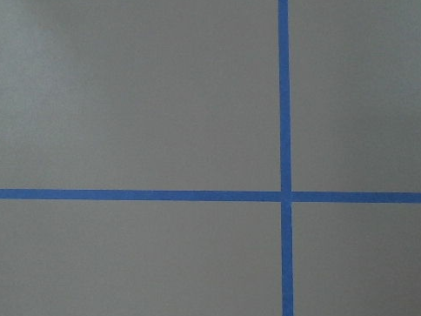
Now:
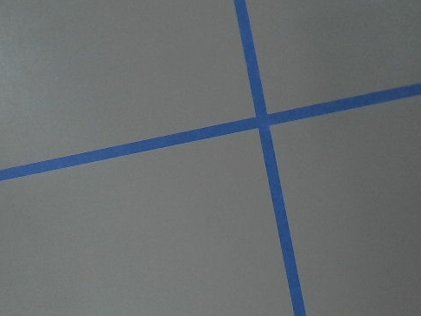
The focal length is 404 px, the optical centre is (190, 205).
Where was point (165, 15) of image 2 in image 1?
[217, 87]
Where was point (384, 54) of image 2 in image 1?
[406, 161]
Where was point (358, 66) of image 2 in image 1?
[381, 166]
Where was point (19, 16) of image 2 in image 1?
[89, 62]
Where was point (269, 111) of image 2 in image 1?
[293, 189]
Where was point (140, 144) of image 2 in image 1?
[169, 193]
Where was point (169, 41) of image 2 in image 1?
[215, 110]
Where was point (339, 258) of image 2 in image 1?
out of view
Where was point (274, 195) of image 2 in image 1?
[284, 267]
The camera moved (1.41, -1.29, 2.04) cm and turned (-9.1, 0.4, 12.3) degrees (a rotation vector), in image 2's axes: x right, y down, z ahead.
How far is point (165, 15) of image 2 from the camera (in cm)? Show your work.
Match in image 1: (217, 87)
Lens distortion: small
Corrected for the turn = (217, 87) rotated by (9.1, -0.4, -12.3) degrees = (181, 11)
Disparity in x = 181 - 165 = 16 px
Pixels from centre = 181 - 190 = -9 px
Depth = (focal length × move right - pixels from centre × move ahead) / disparity = (404 × 1.41 - (-9) × 2.04) / 16 = (569.64 - (-18.36)) / 16 = 588 / 16 = 36.8 cm
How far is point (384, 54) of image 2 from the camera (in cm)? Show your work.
Match in image 1: (406, 161)
Lens distortion: small
Corrected for the turn = (406, 161) rotated by (9.1, -0.4, -12.3) degrees = (389, 48)
Disparity in y = 48 - 54 = -6 px, too small to triangulate
Depth ≈ 35.2 cm
